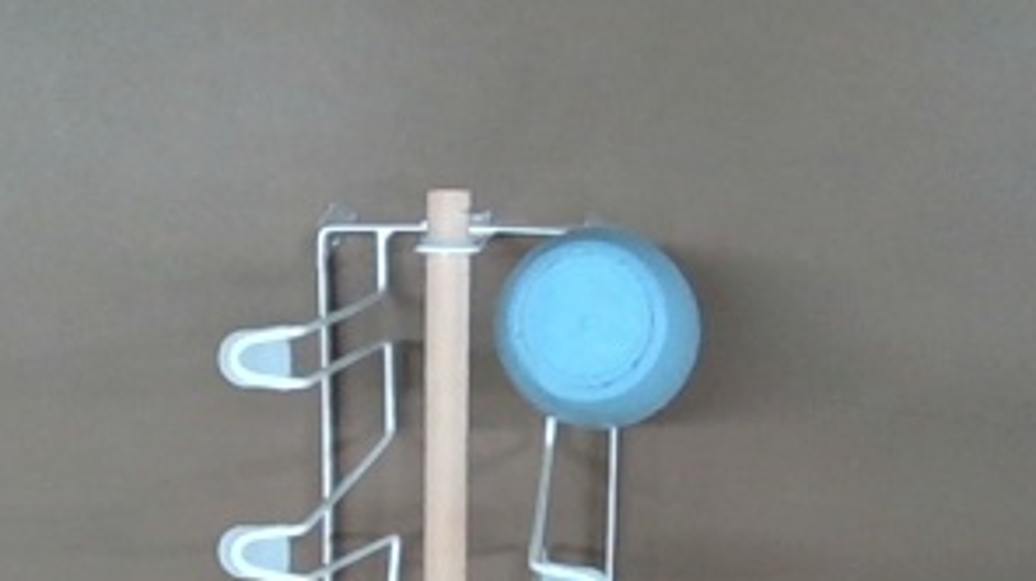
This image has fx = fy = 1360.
### The light-blue plastic cup at (593,313) — how wide is it in reality?
6.7 centimetres

